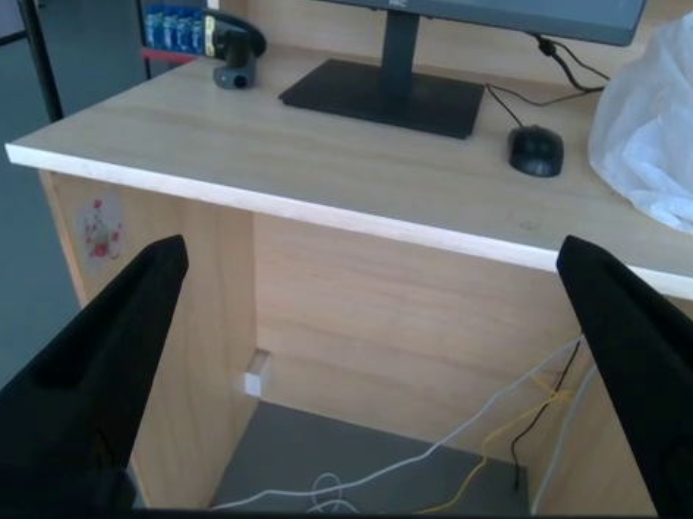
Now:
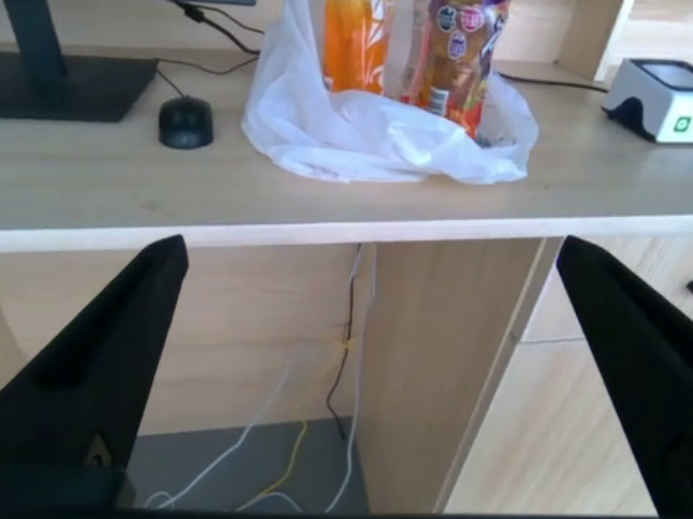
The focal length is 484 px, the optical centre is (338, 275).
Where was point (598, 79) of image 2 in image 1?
out of view
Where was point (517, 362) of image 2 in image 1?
out of view
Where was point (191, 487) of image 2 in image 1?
[364, 481]
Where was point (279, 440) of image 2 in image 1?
[455, 466]
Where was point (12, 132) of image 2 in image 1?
[379, 135]
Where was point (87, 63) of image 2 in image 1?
[421, 80]
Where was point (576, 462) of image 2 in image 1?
out of view
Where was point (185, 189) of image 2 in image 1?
[554, 218]
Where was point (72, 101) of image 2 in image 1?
[422, 115]
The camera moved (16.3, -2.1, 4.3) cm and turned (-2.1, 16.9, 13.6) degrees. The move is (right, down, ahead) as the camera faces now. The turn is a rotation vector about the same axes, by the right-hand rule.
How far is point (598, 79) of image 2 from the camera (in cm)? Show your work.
Same point in image 1: out of view, so can't triangulate
Depth by eye ≈ 73.9 cm
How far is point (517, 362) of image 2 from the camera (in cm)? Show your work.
Same point in image 1: out of view, so can't triangulate
Depth by eye ≈ 50.9 cm
